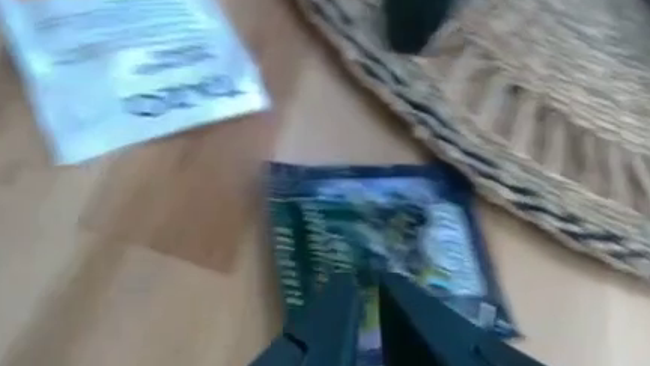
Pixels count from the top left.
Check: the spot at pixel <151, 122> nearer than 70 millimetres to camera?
no
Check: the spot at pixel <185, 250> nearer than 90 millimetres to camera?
no
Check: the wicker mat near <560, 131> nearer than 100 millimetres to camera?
no
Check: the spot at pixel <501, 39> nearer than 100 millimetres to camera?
no
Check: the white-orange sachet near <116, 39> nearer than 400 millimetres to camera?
yes
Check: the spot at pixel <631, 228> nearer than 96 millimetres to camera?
no
